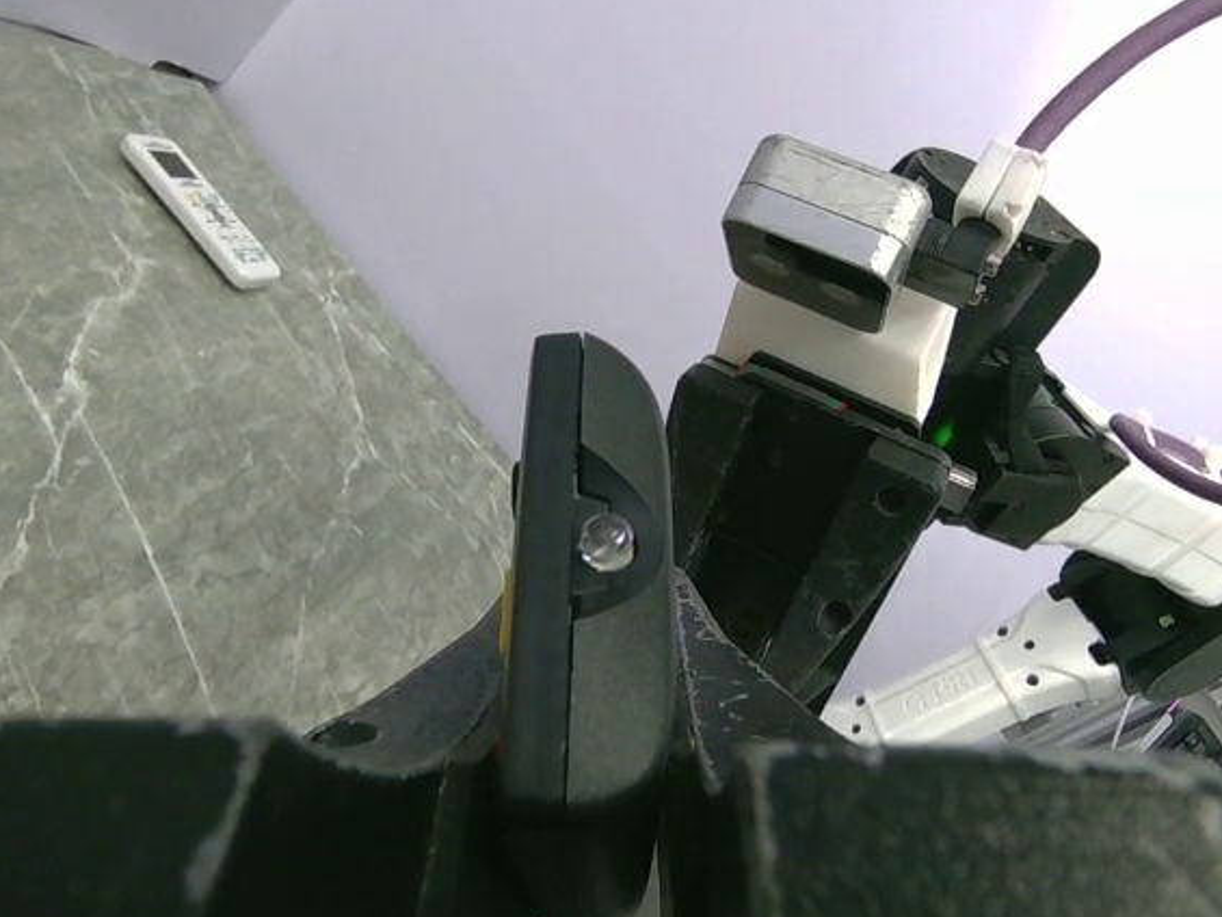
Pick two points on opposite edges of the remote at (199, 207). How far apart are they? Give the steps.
Physical size ≈ 13.5 cm
Endpoints: (138, 135), (263, 284)
Size in the image = √((263 − 138)² + (284 − 135)²) = 194 px
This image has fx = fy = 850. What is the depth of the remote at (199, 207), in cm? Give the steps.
Depth = focal length × physical size / size in the image = 850 × 13.5 / 194 = 59.1 cm
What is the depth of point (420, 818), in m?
0.046
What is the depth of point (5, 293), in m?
0.456
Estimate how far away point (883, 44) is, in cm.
70.9
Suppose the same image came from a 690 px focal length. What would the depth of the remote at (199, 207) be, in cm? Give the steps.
Depth = focal length × physical size / size in the image = 690 × 13.5 / 194 = 48.0 cm
